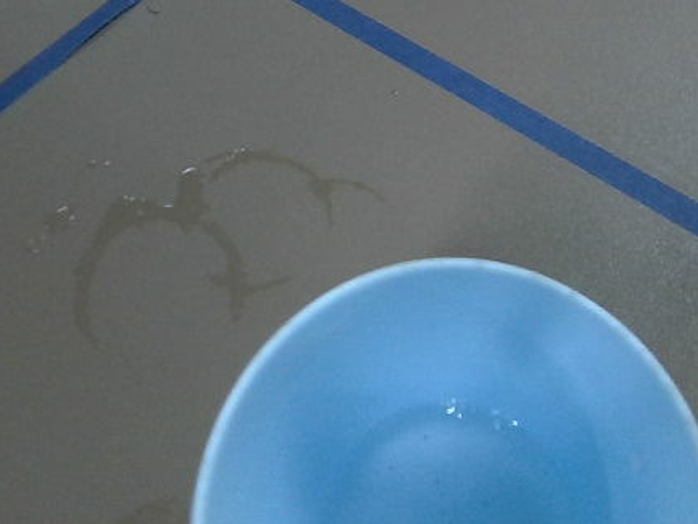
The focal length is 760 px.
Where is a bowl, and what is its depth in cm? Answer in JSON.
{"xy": [445, 403], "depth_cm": 17.7}
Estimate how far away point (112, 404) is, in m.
0.200
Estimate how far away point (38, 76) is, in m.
0.255
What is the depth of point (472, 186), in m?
0.231
